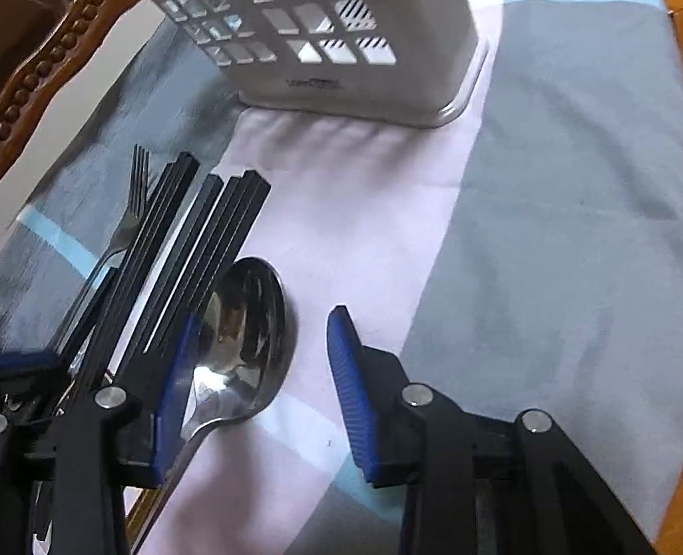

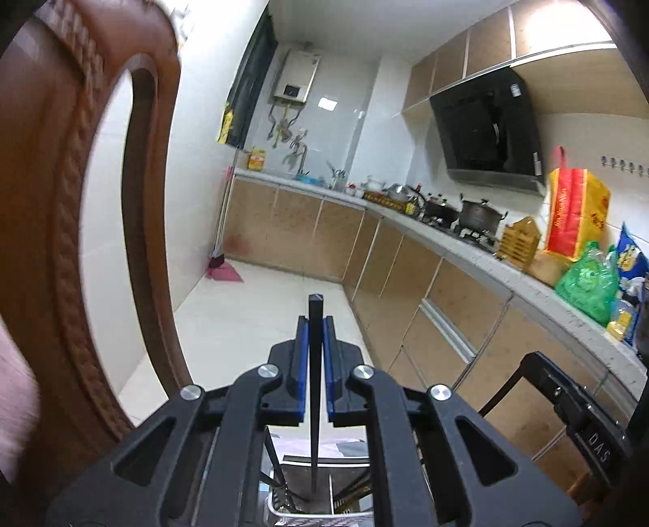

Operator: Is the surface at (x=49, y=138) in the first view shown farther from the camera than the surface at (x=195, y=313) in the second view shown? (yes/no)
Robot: No
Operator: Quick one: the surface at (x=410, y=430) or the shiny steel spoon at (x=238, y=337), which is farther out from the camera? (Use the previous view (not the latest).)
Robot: shiny steel spoon at (x=238, y=337)
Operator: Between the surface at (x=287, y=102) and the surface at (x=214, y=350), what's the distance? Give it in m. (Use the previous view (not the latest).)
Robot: 0.127
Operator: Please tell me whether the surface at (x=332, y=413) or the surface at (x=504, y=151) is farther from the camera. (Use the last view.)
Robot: surface at (x=504, y=151)
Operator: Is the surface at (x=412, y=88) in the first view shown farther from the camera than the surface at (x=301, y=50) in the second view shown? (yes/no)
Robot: No
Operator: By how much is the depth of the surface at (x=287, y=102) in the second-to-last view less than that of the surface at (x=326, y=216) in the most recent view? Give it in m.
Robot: 1.870
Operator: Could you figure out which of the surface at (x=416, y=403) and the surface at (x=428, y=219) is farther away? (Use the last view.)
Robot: surface at (x=428, y=219)
